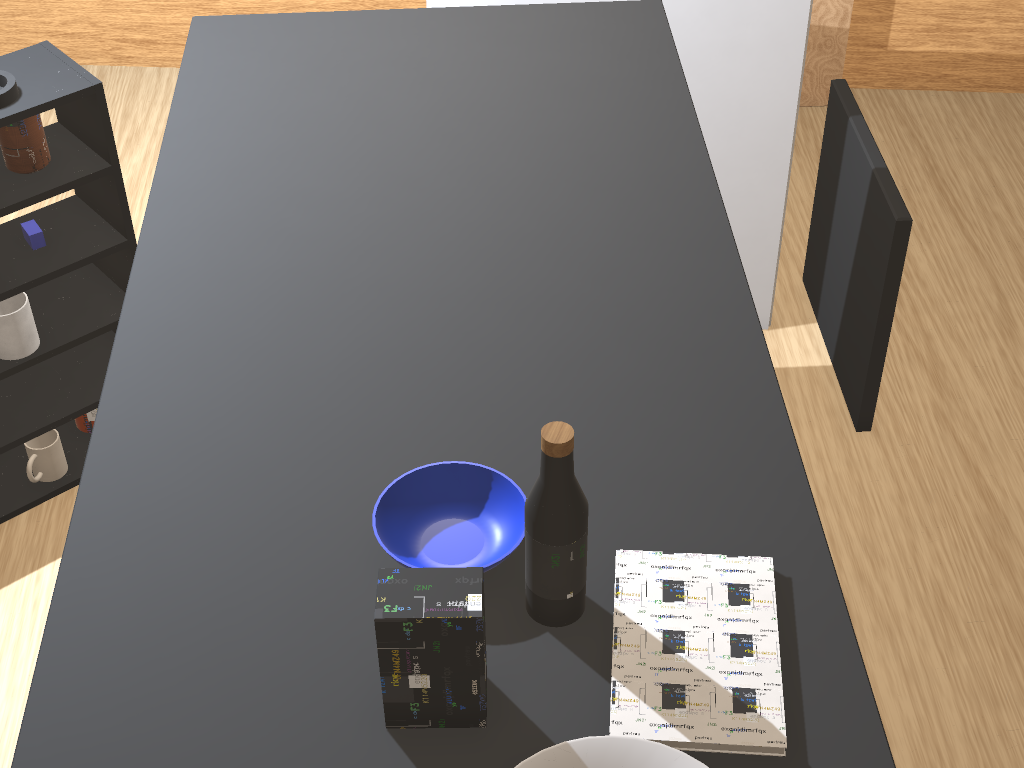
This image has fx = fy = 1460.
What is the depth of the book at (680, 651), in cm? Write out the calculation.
Physical span ≈ 15.8 cm
Endpoints: (612, 649), (779, 655)
Span in the image = √((779 − 612)² + (655 − 649)²) = 167 px
Distance = focal length × physical span / span in the image = 1460 × 15.8 / 167 = 138.1 cm
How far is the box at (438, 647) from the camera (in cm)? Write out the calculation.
Physical span ≈ 9.4 cm
Endpoints: (377, 648), (485, 647)
Span in the image = √((485 − 377)² + (648 − 647)²) = 108 px
Distance = focal length × physical span / span in the image = 1460 × 9.4 / 108 = 127.1 cm
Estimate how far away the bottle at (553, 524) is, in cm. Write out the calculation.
Physical span ≈ 5.8 cm
Endpoints: (525, 524), (587, 524)
Span in the image = 587 − 525 = 62 px
Distance = focal length × physical span / span in the image = 1460 × 5.8 / 62 = 136.6 cm
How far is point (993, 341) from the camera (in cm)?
320.0
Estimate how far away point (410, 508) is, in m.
1.543
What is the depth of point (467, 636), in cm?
126.2
